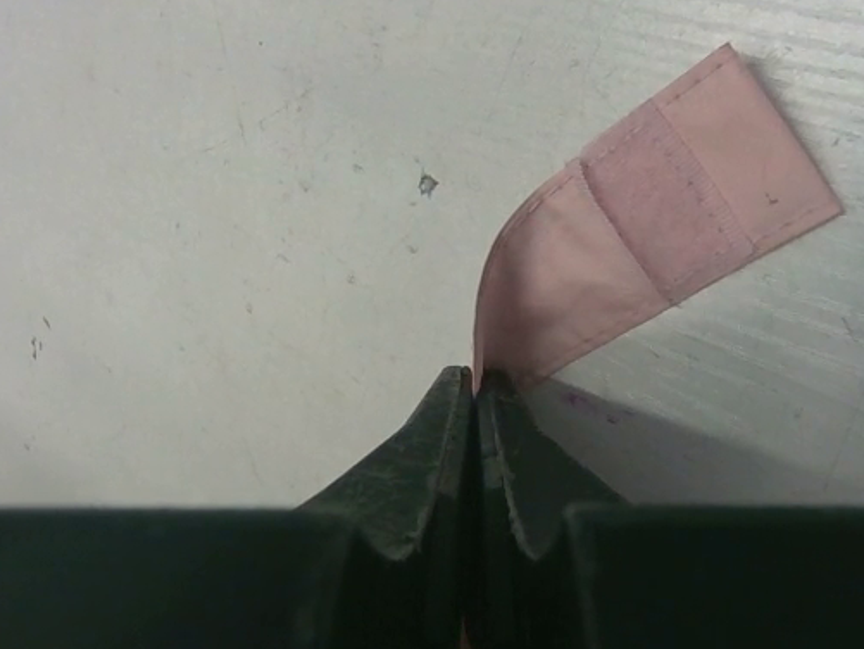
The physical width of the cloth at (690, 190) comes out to 1.2 inches.
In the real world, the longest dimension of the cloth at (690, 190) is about 2.6 inches.
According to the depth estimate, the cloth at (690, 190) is 4.8 inches from the camera.
